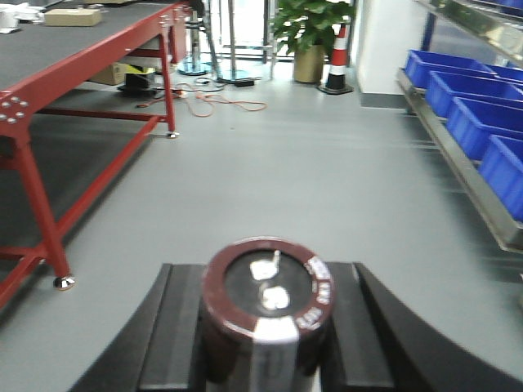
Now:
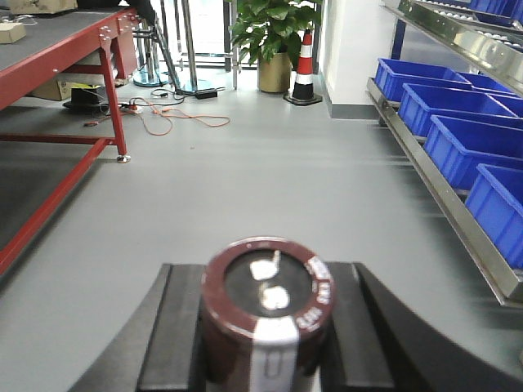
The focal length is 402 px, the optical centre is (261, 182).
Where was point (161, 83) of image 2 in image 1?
[204, 72]
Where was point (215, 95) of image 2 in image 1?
[252, 83]
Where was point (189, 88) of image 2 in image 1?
[229, 77]
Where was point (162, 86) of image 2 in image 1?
[204, 75]
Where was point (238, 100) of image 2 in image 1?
[273, 88]
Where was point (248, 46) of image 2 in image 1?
[285, 38]
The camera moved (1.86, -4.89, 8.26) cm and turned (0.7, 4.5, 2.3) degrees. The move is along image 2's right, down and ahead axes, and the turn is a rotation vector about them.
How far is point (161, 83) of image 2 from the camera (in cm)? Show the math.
Match in image 1: (204, 72)
Lens distortion: small
Corrected for the turn = (204, 72) rotated by (-0.7, -4.5, -2.3) degrees = (167, 79)
Shift in x = 167 − 161 = 6 px, too small to triangulate
Depth by eye ≈ 343.4 cm
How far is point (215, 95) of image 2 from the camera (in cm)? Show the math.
Match in image 1: (252, 83)
Lens distortion: small
Corrected for the turn = (252, 83) rotated by (-0.7, -4.5, -2.3) degrees = (216, 89)
Shift in y = 89 − 95 = -6 px, too small to triangulate
Depth by eye ≈ 332.2 cm
